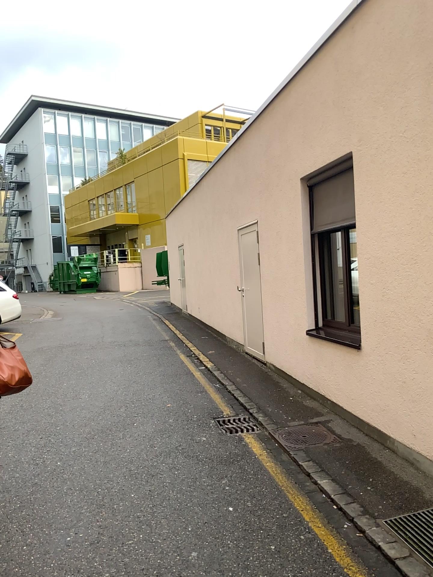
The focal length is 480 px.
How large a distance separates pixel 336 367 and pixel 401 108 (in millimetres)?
2473

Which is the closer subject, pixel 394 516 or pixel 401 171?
pixel 394 516

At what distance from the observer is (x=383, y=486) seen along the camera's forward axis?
3.29 metres

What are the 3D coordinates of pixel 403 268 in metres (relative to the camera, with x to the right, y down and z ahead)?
(1.38, -0.10, 3.53)

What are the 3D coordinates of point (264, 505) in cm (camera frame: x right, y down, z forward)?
(32, 147, 317)

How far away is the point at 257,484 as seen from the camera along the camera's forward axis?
11.4 feet

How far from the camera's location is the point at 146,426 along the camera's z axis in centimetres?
478

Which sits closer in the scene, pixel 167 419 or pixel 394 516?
pixel 394 516

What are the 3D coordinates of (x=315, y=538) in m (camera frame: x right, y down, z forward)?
(0.58, 1.49, 2.79)

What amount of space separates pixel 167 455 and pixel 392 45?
3.64m

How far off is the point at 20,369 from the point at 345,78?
356cm

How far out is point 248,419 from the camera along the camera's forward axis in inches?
194

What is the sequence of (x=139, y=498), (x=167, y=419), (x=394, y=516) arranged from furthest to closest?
(x=167, y=419) > (x=139, y=498) > (x=394, y=516)

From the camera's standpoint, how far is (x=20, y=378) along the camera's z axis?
3273mm

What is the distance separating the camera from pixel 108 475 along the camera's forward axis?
3623 millimetres

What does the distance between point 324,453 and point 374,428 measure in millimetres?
559

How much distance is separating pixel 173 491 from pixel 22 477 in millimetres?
1196

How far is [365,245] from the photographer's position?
13.2 feet

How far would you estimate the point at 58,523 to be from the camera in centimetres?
299

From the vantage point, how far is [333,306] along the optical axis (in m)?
4.88

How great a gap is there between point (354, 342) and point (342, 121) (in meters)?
1.98

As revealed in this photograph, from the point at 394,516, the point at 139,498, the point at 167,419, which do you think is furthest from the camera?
the point at 167,419
